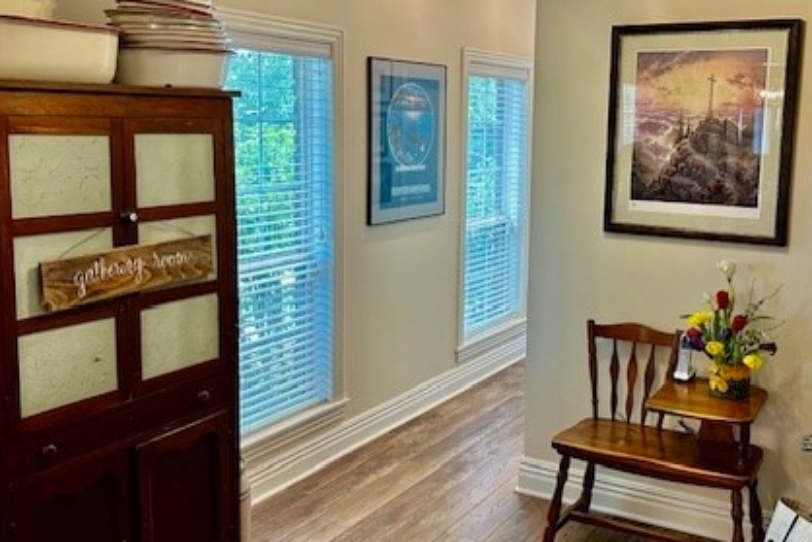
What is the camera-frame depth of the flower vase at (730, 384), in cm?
321.1
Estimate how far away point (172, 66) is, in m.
2.727
